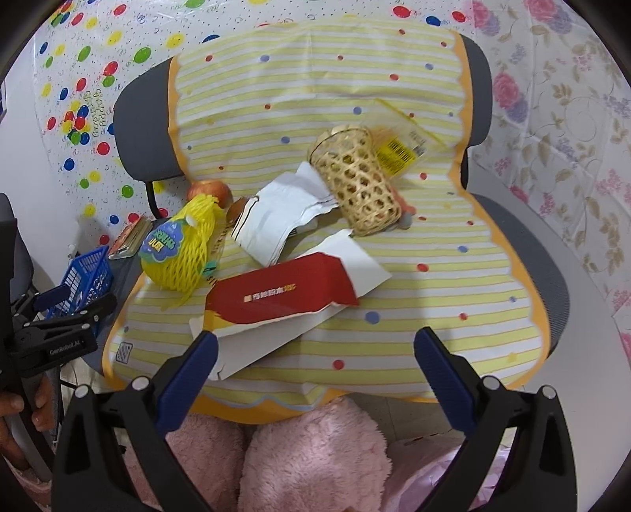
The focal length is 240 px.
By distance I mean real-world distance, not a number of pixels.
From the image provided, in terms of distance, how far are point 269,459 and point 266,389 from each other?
0.074m

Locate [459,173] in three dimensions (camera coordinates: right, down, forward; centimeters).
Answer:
(30.8, -19.6, 42.3)

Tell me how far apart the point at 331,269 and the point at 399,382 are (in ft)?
0.427

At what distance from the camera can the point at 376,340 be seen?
21.3cm

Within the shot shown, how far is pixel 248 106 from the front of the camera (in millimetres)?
339

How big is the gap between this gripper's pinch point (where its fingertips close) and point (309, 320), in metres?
0.100

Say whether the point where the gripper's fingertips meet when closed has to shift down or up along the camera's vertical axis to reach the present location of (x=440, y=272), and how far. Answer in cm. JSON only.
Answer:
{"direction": "up", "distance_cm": 2.9}

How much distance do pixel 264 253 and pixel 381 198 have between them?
0.152 metres

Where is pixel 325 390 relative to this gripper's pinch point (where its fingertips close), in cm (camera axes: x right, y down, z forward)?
(0.8, 7.1, 6.2)

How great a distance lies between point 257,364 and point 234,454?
0.481ft

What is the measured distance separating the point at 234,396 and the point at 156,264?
0.590 ft

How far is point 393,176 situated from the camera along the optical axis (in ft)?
1.208

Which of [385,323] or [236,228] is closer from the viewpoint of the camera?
[385,323]

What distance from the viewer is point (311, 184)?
0.315 metres

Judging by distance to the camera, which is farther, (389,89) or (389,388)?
(389,89)

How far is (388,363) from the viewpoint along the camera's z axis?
0.640ft

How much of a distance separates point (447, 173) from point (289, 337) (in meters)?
0.449

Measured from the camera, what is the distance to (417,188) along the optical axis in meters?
0.425

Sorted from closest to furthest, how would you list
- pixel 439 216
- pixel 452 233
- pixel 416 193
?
1. pixel 452 233
2. pixel 439 216
3. pixel 416 193

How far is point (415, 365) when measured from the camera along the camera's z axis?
0.627 ft

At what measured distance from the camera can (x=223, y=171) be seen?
42.9 centimetres

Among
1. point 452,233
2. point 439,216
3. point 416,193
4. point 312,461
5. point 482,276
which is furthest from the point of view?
point 416,193

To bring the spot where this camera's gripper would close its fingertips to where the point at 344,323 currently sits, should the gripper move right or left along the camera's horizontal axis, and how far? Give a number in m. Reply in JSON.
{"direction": "right", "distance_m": 0.027}

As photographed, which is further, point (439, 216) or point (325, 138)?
point (439, 216)

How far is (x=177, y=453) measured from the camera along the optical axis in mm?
180

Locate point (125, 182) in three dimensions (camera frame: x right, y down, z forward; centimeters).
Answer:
(-56.7, -25.2, 53.1)

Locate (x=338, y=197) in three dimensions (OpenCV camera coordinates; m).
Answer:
(0.030, -0.087, 0.297)
